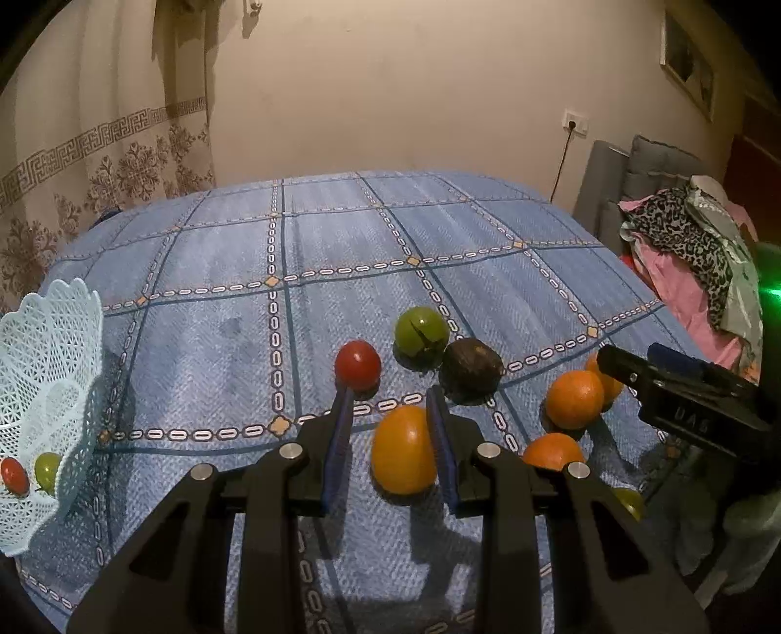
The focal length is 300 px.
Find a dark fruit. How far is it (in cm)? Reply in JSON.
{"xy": [471, 366], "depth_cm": 16.5}
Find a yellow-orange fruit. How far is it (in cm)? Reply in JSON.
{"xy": [404, 451], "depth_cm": 11.7}
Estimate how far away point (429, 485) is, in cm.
12.2
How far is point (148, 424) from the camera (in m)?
0.13
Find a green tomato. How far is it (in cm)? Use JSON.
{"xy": [421, 330], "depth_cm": 17.7}
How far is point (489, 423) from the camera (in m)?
0.17
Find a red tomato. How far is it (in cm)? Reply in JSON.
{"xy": [358, 365], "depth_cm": 16.3}
